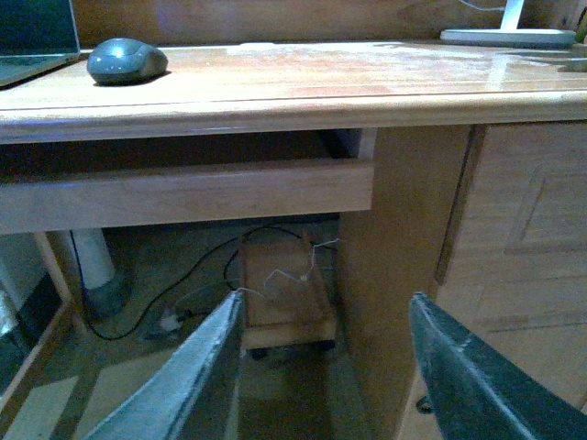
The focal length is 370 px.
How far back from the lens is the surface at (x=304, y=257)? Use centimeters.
116.9 centimeters
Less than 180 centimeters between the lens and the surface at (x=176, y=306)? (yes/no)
yes
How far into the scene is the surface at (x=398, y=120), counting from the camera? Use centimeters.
30.0 centimeters
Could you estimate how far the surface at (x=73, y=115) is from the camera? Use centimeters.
27.5 centimeters
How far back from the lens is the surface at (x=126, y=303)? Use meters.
1.168 meters
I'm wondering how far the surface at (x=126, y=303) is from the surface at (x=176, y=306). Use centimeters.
17.0 centimeters
